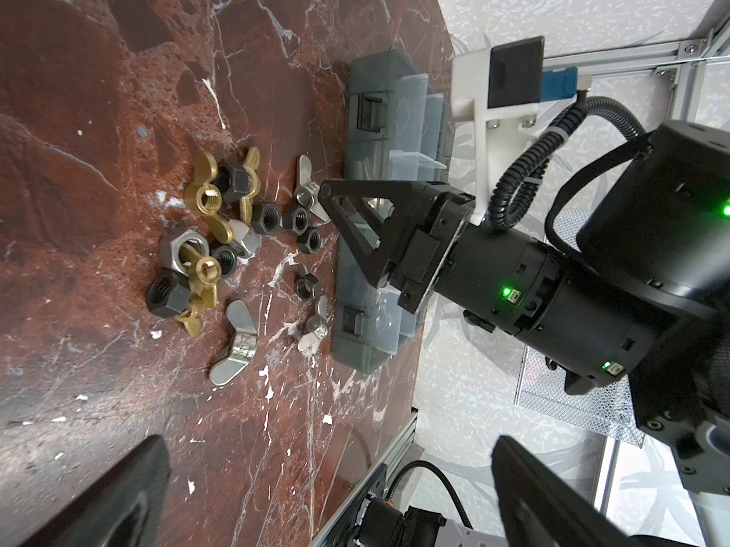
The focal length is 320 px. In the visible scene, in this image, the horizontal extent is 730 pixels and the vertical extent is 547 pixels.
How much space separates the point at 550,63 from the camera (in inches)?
26.25

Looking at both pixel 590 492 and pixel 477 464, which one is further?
pixel 477 464

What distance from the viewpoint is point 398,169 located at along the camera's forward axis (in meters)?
0.359

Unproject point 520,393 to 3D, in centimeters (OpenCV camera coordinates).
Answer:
(28.9, 21.3, 64.0)

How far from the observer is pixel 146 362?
169 millimetres

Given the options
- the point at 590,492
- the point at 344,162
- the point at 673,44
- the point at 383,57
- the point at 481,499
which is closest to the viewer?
the point at 383,57

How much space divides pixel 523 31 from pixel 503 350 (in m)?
0.576

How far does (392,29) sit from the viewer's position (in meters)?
0.373

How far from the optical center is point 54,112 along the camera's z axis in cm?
11.7

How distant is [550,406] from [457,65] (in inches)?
25.36

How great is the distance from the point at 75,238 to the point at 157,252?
0.038 m

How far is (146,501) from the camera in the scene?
0.077m

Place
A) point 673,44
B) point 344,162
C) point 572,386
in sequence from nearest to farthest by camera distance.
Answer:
point 572,386
point 344,162
point 673,44

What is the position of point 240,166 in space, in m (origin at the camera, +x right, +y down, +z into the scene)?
(-0.077, -0.062, 0.189)

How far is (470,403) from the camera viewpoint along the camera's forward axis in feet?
2.488

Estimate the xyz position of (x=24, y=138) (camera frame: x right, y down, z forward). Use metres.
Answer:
(-0.132, -0.049, 0.111)

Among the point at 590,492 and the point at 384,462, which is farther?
the point at 590,492

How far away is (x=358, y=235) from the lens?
21.9 cm

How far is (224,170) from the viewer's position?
0.186 metres

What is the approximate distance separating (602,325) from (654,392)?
0.042 m

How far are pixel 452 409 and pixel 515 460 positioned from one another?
750 mm

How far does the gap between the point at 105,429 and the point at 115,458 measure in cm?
1.9

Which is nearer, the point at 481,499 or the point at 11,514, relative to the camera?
the point at 11,514
